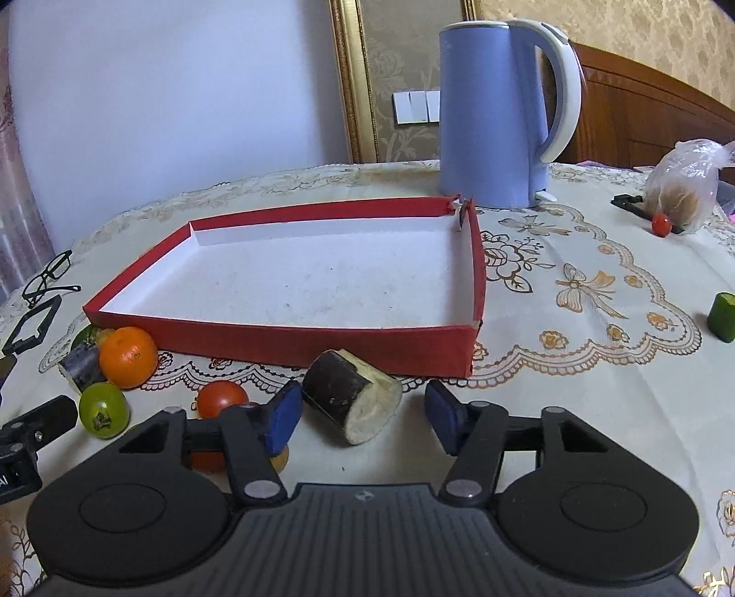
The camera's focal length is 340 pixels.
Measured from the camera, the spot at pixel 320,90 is 0.833 m away.
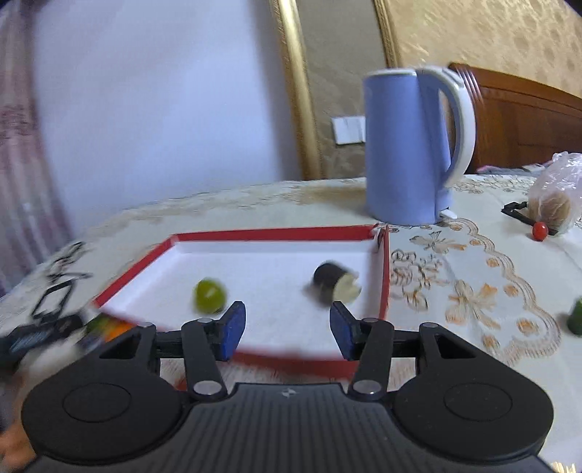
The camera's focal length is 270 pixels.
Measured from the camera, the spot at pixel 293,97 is 0.802 m away.
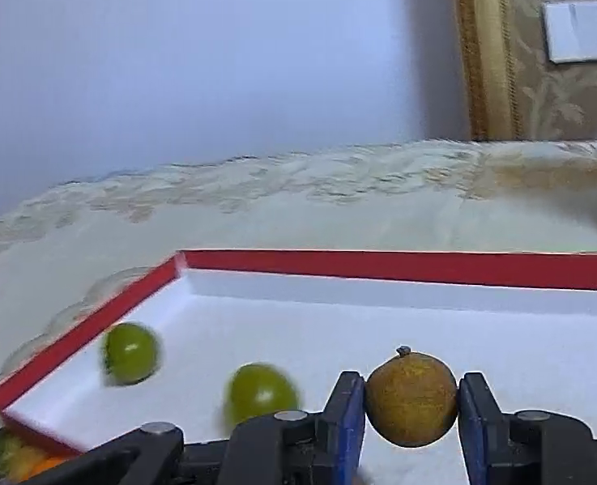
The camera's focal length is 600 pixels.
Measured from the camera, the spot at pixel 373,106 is 1.007 m away.
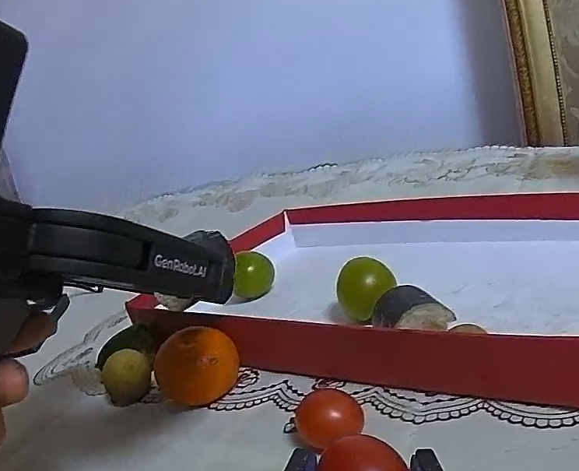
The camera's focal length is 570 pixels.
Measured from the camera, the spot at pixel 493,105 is 1.021 m away.
